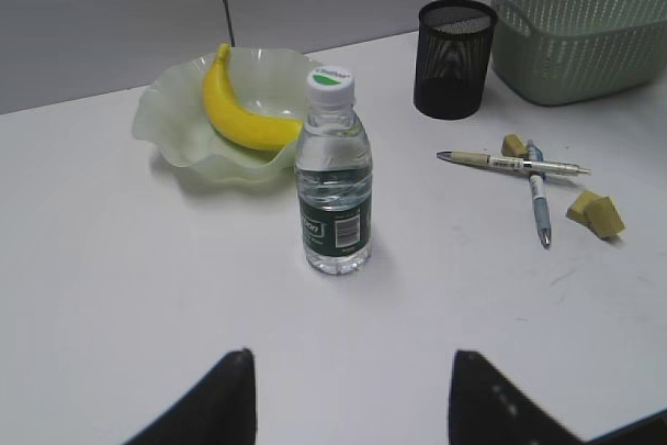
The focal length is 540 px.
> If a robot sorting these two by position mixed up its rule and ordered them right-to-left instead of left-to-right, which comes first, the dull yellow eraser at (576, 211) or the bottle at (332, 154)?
The dull yellow eraser.
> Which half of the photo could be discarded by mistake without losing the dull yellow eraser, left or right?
Left.
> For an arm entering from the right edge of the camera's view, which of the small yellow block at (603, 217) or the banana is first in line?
The small yellow block.
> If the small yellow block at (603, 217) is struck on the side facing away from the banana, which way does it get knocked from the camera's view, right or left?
Left.
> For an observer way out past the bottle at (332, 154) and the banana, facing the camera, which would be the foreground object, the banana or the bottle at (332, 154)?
The banana.
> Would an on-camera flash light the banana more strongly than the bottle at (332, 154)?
No.
